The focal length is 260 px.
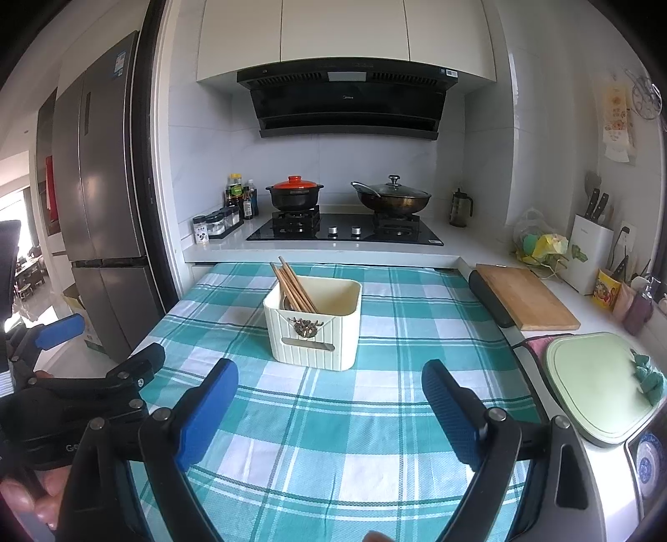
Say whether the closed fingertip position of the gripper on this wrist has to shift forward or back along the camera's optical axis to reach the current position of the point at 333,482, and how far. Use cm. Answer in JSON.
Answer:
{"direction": "forward", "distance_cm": 14.2}

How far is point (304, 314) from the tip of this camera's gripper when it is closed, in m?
0.284

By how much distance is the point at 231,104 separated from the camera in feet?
3.547

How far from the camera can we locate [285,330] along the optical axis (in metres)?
0.436

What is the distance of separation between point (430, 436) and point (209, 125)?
1399 mm

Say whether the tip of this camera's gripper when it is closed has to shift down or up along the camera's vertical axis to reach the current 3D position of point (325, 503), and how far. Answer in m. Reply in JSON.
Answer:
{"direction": "down", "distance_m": 0.242}

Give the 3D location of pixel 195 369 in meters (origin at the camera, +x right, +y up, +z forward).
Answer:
(-0.271, -0.166, 0.448)

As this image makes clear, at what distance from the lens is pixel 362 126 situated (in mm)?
1104

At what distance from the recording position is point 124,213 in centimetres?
77.8

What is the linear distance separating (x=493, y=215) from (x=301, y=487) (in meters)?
1.150

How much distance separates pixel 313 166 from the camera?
1258mm

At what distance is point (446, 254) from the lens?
825mm

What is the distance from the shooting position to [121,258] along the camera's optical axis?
2.898 ft

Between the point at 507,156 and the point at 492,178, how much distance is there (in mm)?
163

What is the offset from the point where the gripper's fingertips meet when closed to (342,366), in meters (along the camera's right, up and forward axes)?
(0.025, -0.110, 0.328)

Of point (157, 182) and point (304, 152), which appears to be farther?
point (304, 152)

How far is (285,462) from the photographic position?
297mm

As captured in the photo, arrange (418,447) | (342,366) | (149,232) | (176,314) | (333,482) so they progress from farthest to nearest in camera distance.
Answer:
(149,232) > (176,314) > (342,366) > (418,447) > (333,482)

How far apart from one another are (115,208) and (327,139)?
1.081 m

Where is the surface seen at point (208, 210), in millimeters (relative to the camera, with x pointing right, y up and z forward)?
(-568, 364, 1075)

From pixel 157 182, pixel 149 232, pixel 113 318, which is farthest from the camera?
pixel 113 318

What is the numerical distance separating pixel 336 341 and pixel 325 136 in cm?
114.3

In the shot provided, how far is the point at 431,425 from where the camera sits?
1.123 feet

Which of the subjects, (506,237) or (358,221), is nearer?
(506,237)

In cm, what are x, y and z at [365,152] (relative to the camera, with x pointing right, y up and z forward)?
(19.0, 70.4, 119.3)

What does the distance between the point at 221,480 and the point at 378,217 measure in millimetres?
1042

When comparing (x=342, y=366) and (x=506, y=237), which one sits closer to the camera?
(x=342, y=366)
